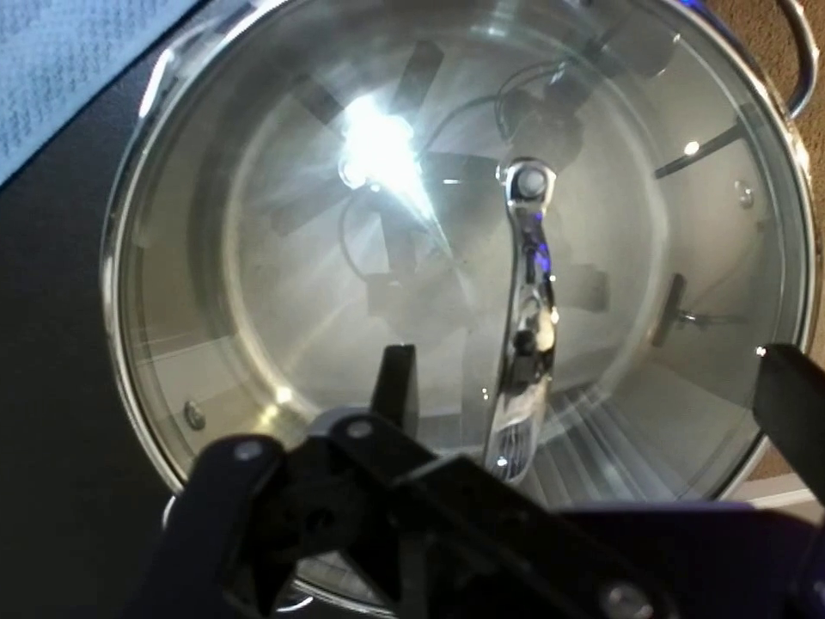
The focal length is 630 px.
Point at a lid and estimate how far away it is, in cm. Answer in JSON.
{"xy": [309, 230], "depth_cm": 31.4}
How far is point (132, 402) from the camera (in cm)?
21.0
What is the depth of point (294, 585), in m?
0.24
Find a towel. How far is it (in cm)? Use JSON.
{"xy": [19, 57], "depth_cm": 27.0}
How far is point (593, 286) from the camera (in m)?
0.34
